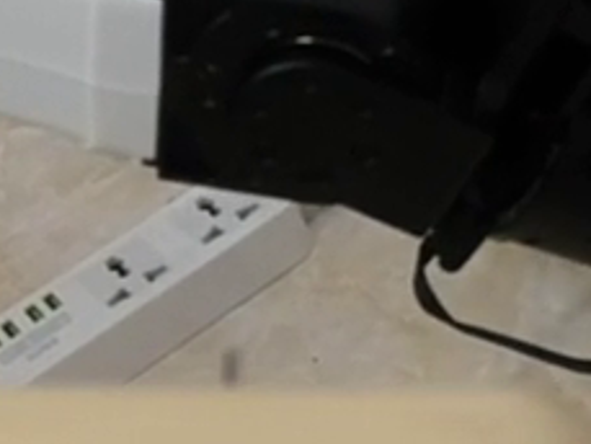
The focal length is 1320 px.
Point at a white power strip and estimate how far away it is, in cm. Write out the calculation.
Location: (150, 290)
Edge pixels: (107, 246), (174, 350)
Size in the image = √((174 − 107)² + (350 − 246)²) = 124 px
Actual size ≈ 5.5 cm
Depth = focal length × actual size / size in the image = 1320 × 5.5 / 124 = 58.5 cm
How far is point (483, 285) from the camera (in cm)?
53.6
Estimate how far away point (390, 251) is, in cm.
56.9
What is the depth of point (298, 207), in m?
0.570
